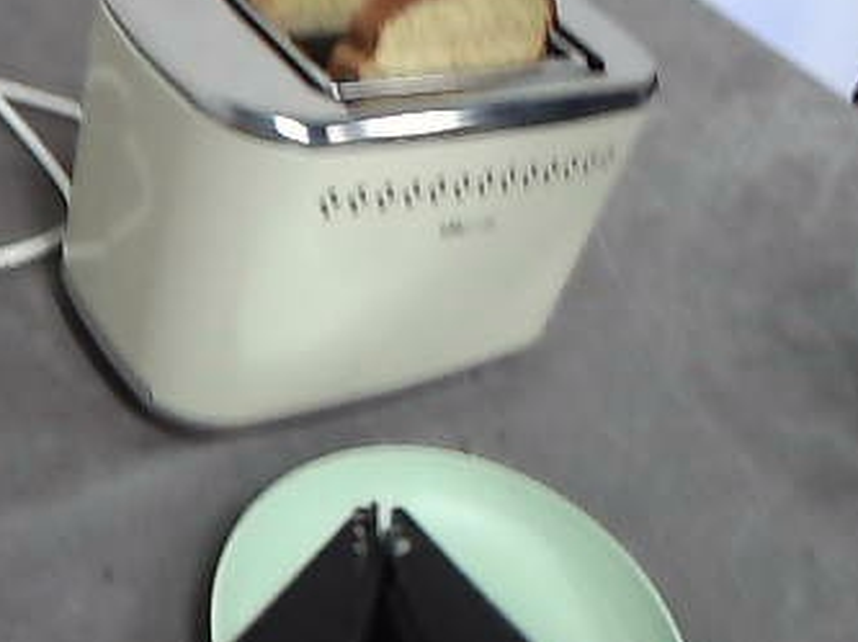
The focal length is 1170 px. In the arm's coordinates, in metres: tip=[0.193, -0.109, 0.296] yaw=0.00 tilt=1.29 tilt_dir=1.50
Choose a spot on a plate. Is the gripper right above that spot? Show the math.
Plate: at (568, 594)
Going straight down, the gripper lands: below the image
Offset right in the image ≈ 0.156 m
Offset up in the image ≈ 0.245 m
Image right, in the arm's axes = (cos(yaw), sin(yaw)) = (cos(0.00), sin(0.00)) = (1.000, 0.000)
Image up, in the arm's axes = (-sin(yaw), cos(yaw)) = (0.000, 1.000)
Move = offset right × image right + offset up × image up = 0.156 × (1.000, 0.000) + 0.245 × (0.000, 1.000) = (0.156, 0.245) m
Target = tip + move = (0.193, -0.109) + (0.156, 0.245) = (0.349, 0.136) m
Length of the move = √(0.156² + 0.245²) = 0.290 m
Lined up (within 0.02 m)? 0.290 ≥ 0.02, so no
